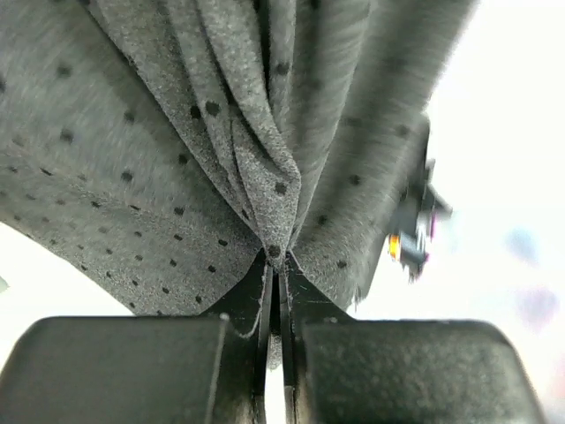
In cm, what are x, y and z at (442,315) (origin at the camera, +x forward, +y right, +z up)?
(43.6, 20.3, -12.8)

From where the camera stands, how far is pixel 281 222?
128mm

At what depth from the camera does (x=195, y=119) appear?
0.13 metres

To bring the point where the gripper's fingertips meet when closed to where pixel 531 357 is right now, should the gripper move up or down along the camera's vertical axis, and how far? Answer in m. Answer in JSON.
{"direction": "down", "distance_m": 0.173}

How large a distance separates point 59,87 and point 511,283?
0.58m

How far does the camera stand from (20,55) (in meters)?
0.12

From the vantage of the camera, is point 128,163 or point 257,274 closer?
point 257,274

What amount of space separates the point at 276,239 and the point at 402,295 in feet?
1.13

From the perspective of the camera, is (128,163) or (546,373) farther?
(546,373)

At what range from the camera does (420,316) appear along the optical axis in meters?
0.42

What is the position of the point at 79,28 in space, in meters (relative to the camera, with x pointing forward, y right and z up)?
(0.123, -0.074, 0.067)

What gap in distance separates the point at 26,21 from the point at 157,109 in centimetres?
5.0

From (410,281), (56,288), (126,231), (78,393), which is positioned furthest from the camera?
(410,281)

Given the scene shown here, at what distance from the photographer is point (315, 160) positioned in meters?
0.14

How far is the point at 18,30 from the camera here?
0.392 ft

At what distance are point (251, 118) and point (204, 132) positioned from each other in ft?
0.07

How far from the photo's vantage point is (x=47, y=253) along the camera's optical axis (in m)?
0.30

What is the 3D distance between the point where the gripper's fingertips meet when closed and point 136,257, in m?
0.10

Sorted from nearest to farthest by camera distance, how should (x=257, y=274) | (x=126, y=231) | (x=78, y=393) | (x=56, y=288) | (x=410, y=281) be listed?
(x=78, y=393) < (x=257, y=274) < (x=126, y=231) < (x=56, y=288) < (x=410, y=281)

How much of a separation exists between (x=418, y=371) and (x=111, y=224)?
19.1 cm

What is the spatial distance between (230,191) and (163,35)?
6.0 cm

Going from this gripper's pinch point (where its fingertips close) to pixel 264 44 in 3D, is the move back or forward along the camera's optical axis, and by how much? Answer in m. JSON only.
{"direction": "back", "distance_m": 0.037}

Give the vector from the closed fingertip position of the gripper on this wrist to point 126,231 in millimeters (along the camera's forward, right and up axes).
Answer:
(39, -85, 10)

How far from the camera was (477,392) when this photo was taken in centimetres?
3.0

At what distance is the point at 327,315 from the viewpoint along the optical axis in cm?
8.1

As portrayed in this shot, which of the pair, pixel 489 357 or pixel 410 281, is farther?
pixel 410 281

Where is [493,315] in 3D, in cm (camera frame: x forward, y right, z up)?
(46.6, 28.6, -13.7)
